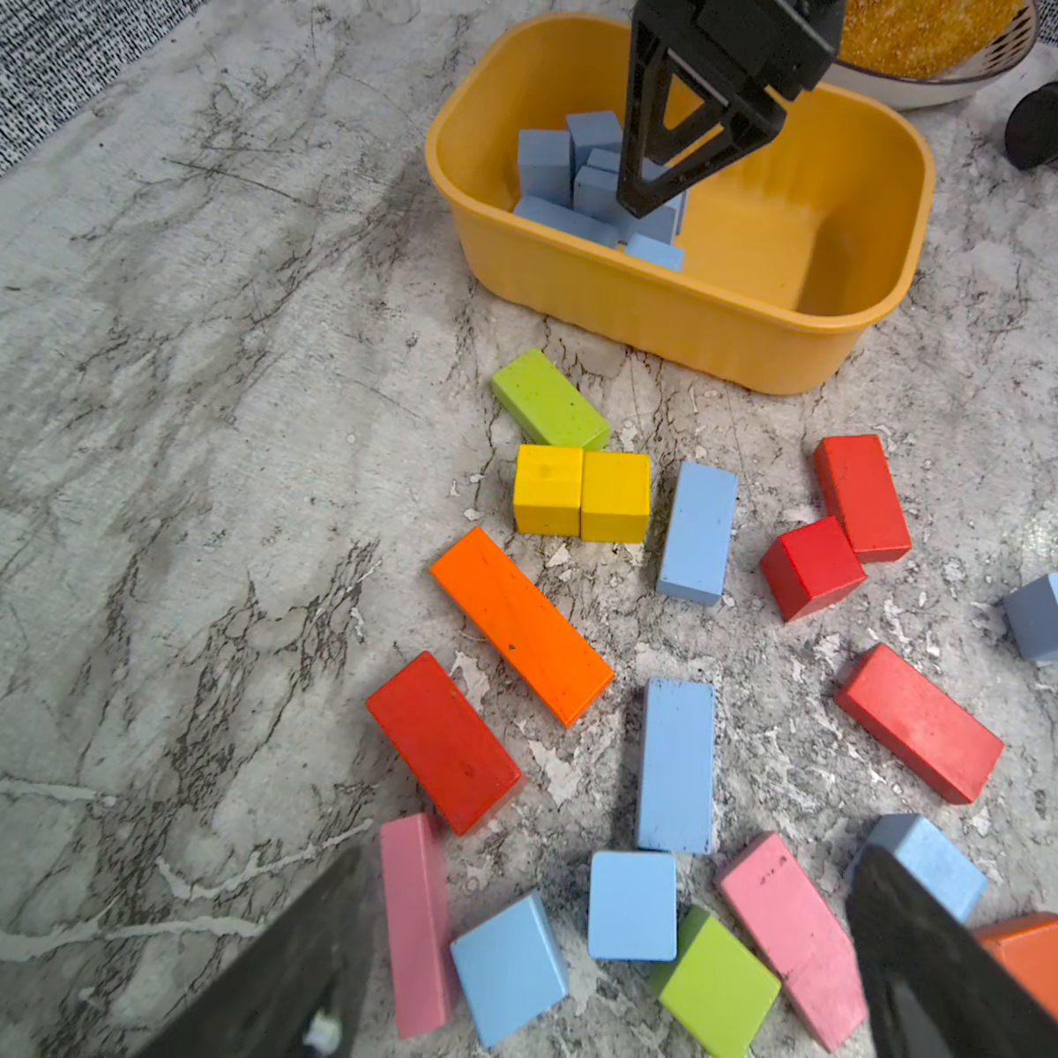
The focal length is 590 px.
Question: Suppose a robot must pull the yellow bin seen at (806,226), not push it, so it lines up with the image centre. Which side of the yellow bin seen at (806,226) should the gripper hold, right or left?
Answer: left

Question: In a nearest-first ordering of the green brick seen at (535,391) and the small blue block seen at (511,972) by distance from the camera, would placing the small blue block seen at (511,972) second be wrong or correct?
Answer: wrong

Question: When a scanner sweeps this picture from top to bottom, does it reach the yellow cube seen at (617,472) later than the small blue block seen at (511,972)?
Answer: no

